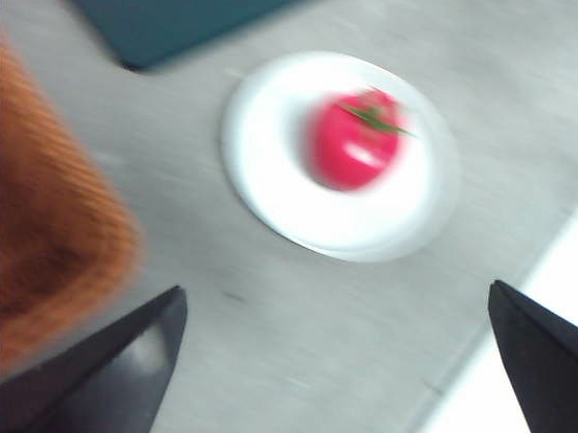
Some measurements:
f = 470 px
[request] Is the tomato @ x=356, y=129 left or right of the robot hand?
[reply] right
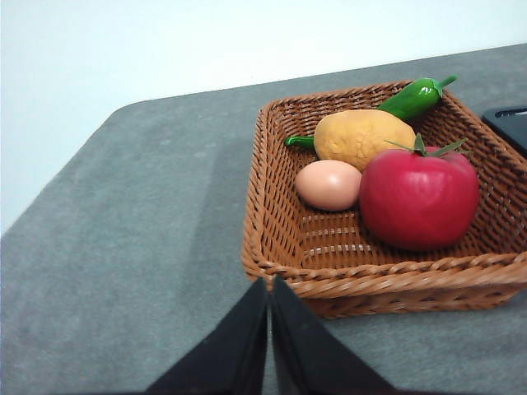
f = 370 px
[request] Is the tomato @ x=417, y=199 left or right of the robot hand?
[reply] right
